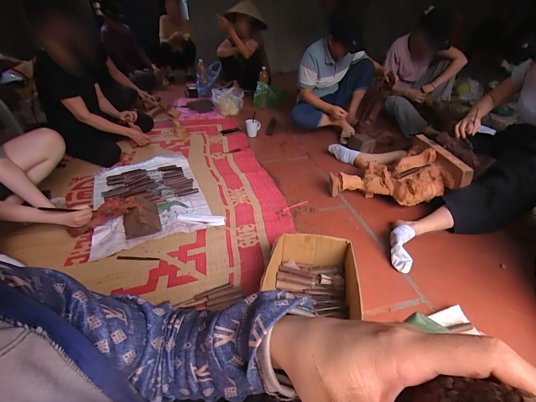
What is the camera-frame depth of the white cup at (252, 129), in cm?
179.8
